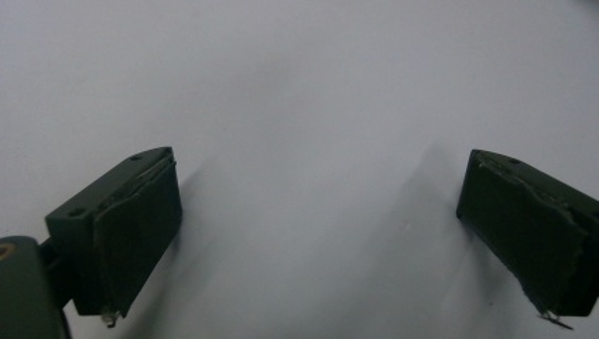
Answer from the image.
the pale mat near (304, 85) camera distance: 14 centimeters.
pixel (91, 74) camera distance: 14 centimeters.
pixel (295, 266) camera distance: 11 centimeters.
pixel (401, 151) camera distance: 13 centimeters.
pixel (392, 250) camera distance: 11 centimeters.
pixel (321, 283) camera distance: 11 centimeters.
